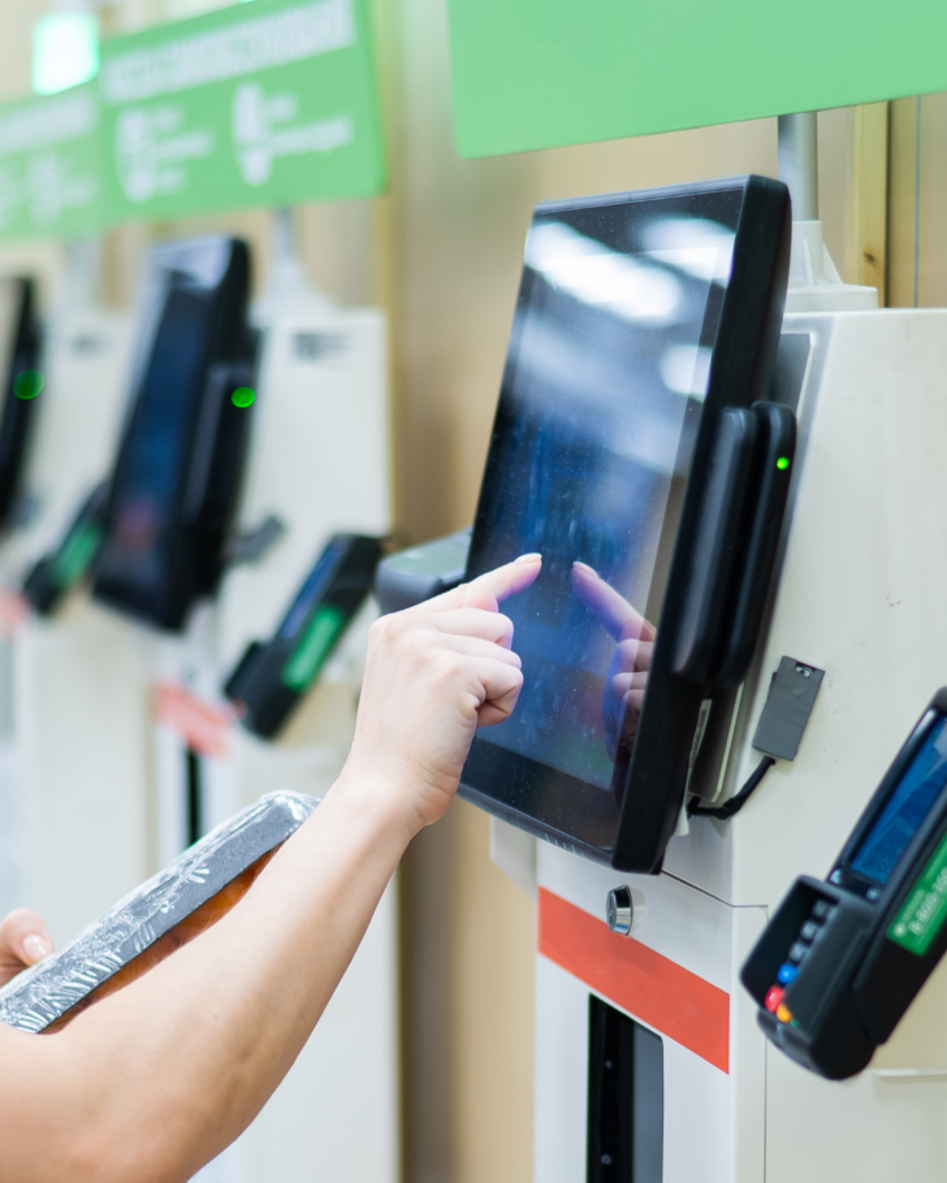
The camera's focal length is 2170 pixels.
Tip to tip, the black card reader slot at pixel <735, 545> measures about 16 centimetres.
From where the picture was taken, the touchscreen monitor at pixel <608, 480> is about 128 centimetres away.
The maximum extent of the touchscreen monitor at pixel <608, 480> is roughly 38 centimetres.
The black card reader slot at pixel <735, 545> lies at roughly 118 centimetres from the camera.
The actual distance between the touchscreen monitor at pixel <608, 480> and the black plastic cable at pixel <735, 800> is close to 20 centimetres.
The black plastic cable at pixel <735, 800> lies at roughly 123 centimetres from the camera.
